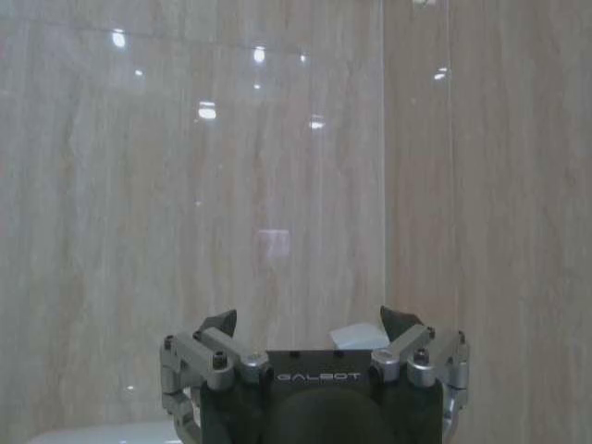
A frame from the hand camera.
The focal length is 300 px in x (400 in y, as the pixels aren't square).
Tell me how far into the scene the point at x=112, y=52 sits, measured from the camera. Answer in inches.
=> 27.0 inches.
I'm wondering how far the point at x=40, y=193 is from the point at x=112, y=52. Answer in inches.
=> I'd say 11.0 inches.
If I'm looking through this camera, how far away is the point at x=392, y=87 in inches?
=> Around 29.2 inches.
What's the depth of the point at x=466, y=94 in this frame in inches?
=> Maybe 19.0 inches.
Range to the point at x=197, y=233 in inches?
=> The point at x=197, y=233 sits about 27.0 inches away.
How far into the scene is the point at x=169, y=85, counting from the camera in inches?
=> The camera is 27.7 inches from the point at x=169, y=85.
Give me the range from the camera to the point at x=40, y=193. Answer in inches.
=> About 25.1 inches.
